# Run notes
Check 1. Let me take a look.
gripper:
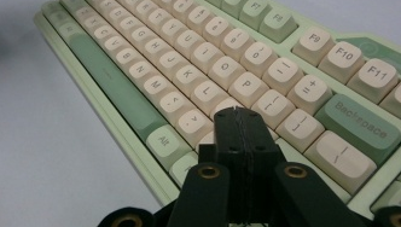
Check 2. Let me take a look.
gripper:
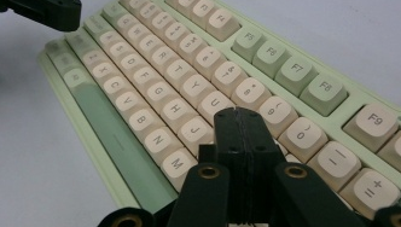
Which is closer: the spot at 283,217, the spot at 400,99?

the spot at 283,217

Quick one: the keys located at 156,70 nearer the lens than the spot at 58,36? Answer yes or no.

yes

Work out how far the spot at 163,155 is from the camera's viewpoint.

14.3 cm

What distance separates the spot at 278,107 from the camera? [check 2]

13.6 cm

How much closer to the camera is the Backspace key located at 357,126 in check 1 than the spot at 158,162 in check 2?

2.4 cm

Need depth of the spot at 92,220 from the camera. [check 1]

15.9 cm

